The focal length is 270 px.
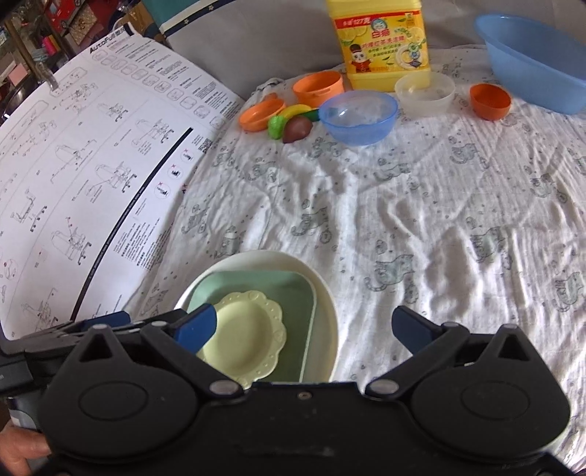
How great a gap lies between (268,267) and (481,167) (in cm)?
27.0

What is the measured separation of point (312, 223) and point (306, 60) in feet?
1.54

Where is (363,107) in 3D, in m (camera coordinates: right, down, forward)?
(0.088, -0.199, 0.361)

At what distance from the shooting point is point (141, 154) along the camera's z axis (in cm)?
44.6

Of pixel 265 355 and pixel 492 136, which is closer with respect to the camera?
pixel 265 355

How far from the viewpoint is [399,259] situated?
239 mm

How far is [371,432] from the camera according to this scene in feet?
0.14

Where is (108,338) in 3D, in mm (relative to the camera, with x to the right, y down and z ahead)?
(-62, 31, 67)

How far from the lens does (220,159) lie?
1.477 ft

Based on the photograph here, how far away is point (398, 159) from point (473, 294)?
0.19 meters

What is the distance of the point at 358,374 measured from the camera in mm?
194

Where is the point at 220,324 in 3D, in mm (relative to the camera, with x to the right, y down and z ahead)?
(-83, 82, 255)

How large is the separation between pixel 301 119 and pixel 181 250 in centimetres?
26.5

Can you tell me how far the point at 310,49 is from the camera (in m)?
0.51

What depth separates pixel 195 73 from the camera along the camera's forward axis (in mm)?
586

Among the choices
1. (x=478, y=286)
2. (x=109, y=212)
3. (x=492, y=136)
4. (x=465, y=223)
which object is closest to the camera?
(x=478, y=286)

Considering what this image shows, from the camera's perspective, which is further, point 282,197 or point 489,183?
point 282,197

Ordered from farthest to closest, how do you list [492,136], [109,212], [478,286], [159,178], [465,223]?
[159,178] > [109,212] > [492,136] > [465,223] > [478,286]

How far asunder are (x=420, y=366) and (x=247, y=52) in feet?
2.38

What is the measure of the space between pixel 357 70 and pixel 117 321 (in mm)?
493

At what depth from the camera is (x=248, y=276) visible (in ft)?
0.89

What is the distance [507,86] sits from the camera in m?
0.31

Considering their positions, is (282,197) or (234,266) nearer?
(234,266)
